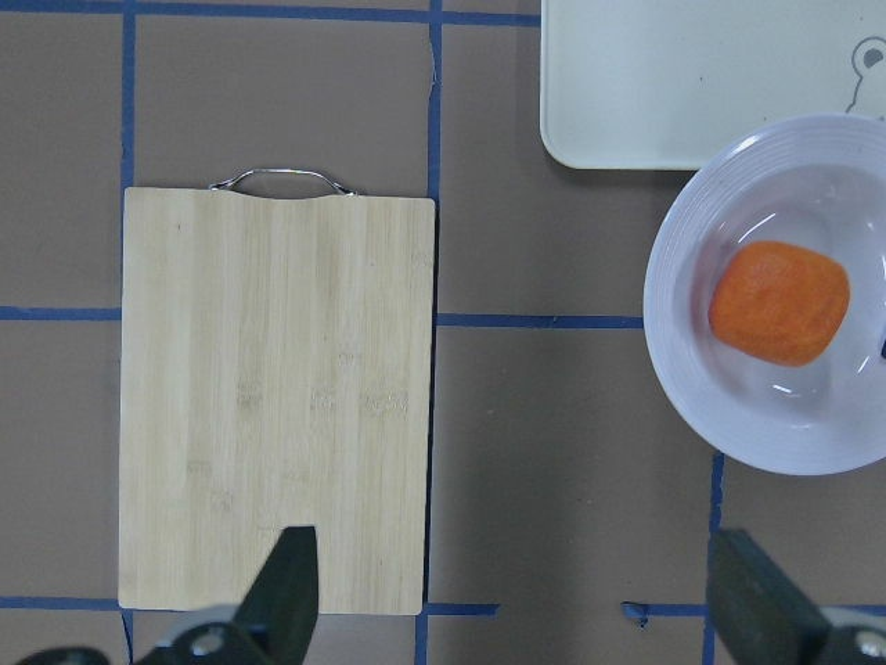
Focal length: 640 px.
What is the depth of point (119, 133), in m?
0.507
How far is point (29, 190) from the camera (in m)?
0.508
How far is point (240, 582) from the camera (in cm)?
51.2
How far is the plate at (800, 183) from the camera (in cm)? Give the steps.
Real size: about 24.6 cm
Edge pixels: (764, 126), (764, 468)
Size in the image = 468 - 126 = 342 px
Depth = focal length * real size / size in the image = 640 * 24.6 / 342 = 46.0 cm
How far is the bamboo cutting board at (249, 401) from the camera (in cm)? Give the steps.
Real size: about 24.1 cm
Edge pixels: (122, 397), (427, 407)
Size in the image = sqrt((427 - 122)^2 + (407 - 397)^2) = 305 px
Depth = focal length * real size / size in the image = 640 * 24.1 / 305 = 50.6 cm
